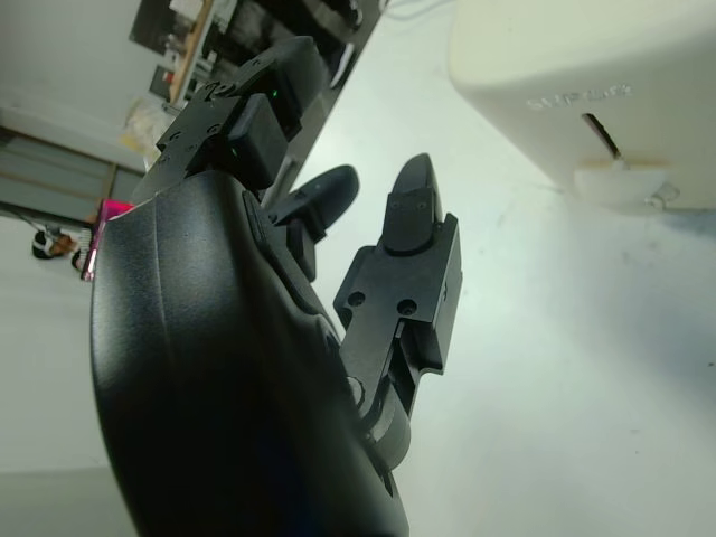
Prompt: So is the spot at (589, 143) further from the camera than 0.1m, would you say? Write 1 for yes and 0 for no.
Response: 1

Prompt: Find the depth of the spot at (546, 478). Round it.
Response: 22cm

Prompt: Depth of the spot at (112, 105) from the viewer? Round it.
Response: 267cm

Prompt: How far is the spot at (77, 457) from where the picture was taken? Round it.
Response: 161cm

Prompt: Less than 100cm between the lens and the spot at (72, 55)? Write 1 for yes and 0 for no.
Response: 0

